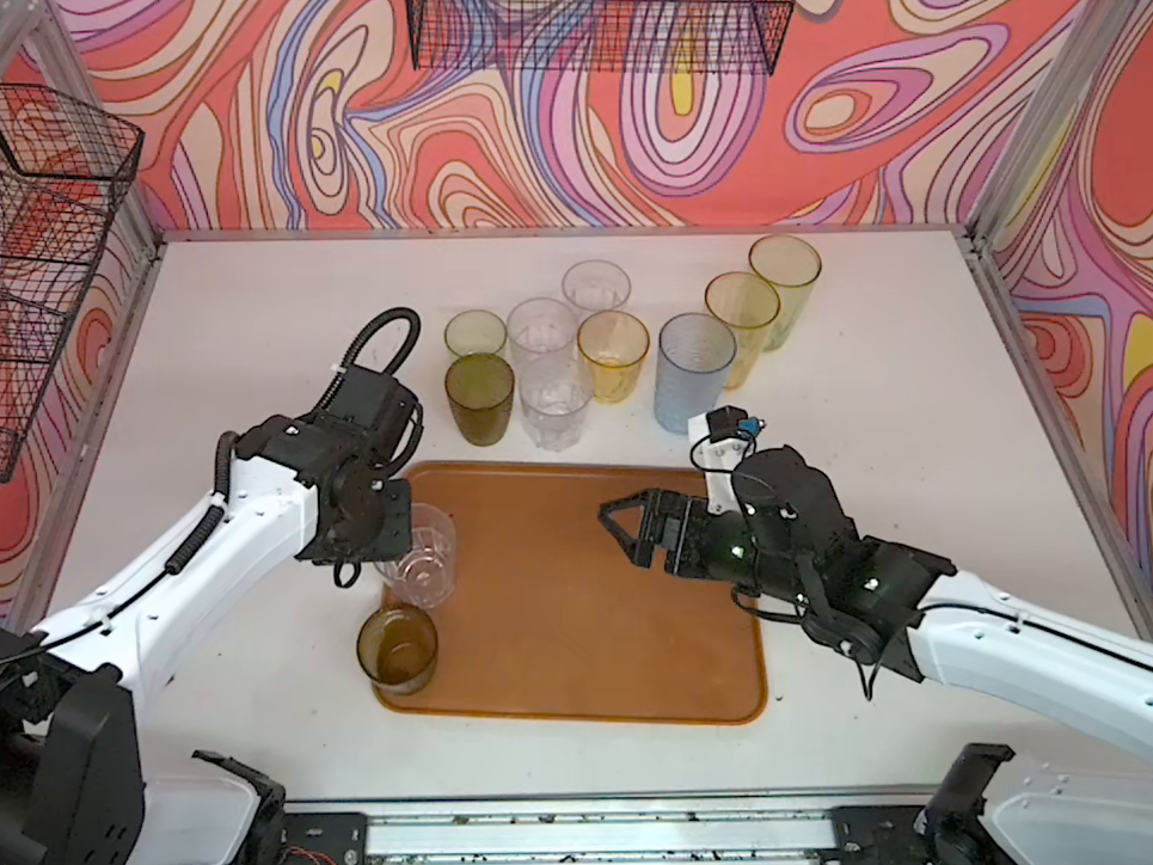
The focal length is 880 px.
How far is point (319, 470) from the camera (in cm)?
58.4
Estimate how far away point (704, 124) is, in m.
1.147
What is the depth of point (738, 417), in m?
0.761
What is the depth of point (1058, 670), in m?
0.509
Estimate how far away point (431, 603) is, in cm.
89.2
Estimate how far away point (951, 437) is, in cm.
102.7
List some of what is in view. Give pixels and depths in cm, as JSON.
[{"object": "clear glass back", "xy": [592, 284], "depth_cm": 112.5}, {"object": "pale green glass", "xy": [467, 332], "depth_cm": 103.8}, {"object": "tall yellow glass", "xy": [747, 304], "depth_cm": 104.3}]
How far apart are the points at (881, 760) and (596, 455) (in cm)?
41.2
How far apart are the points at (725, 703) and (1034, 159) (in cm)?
81.4
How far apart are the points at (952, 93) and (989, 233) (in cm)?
24.6
